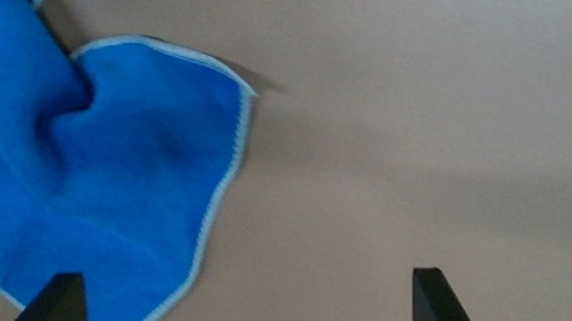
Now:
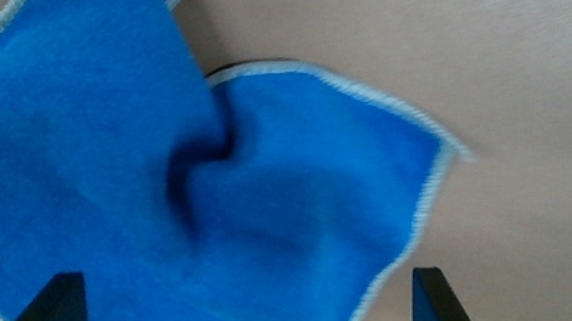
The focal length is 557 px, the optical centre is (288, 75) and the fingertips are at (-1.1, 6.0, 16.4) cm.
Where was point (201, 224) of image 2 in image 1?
[66, 158]
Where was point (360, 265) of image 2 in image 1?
[198, 182]
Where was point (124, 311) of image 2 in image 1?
[38, 234]
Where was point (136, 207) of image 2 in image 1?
[16, 148]
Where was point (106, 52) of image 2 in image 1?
out of view
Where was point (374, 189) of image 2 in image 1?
[196, 123]
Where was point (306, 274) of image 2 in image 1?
[155, 191]
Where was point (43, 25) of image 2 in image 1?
out of view
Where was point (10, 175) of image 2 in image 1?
out of view
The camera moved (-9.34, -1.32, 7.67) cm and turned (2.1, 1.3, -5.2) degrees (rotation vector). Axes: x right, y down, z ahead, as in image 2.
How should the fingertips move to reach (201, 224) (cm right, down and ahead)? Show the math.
In image 1: (66, 158)
Lens distortion: small
Corrected for the turn = (66, 158) rotated by (-2.1, -1.3, 5.2) degrees = (42, 158)
Shift in x = 42 - 201 = -159 px
Pixels from centre = 42 - 288 = -246 px
Depth = (focal length * move right - pixels from centre * move ahead) / shift = (557 * (-9.34) - (-246) * 7.67) / (-159) = (-5202.38 - (-1886.82)) / (-159) = -3315.56 / (-159) = 20.9 cm
Right of the camera = (x - centre x) * depth / focal length = (201 - 288) * 20.9 / 557 = -3.3 cm
Down from the camera = (y - centre y) * depth / focal length = (224 - 75) * 20.9 / 557 = 5.6 cm
Offset = (right, down, depth) - fingertips = (-3.3, 5.6, 20.9) - (-1.1, 6.0, 16.4) = (-2.2, -0.4, 4.5) cm
Between the fingers? no
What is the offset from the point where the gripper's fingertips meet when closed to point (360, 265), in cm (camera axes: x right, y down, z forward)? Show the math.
In image 1: (198, 182)
Lens distortion: small
Corrected for the turn = (198, 182) rotated by (-2.1, -1.3, 5.2) degrees = (174, 194)
Shift in x = 174 - 360 = -186 px
Pixels from centre = 174 - 288 = -114 px
Depth = (focal length * move right - pixels from centre * move ahead) / shift = (557 * (-9.34) - (-114) * 7.67) / (-186) = (-5202.38 - (-874.38)) / (-186) = -4328 / (-186) = 23.3 cm
Right of the camera = (x - centre x) * depth / focal length = (360 - 288) * 23.3 / 557 = 3.0 cm
Down from the camera = (y - centre y) * depth / focal length = (265 - 75) * 23.3 / 557 = 7.9 cm
Offset = (right, down, depth) - fingertips = (3.0, 7.9, 23.3) - (-1.1, 6.0, 16.4) = (4.1, 1.9, 6.9) cm
Between the fingers? no
